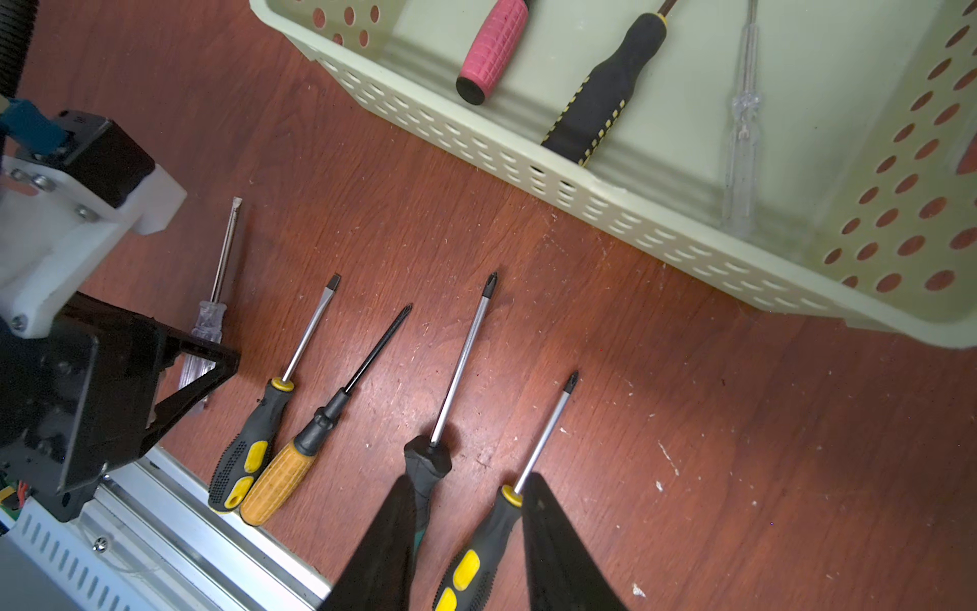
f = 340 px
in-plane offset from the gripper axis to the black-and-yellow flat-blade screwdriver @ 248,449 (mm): left 142 / down 83
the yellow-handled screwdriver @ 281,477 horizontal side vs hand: left
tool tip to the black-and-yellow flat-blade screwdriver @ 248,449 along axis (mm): 88
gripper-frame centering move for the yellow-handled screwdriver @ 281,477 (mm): left 119 / down 94
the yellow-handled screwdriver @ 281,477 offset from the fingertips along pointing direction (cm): 7.8
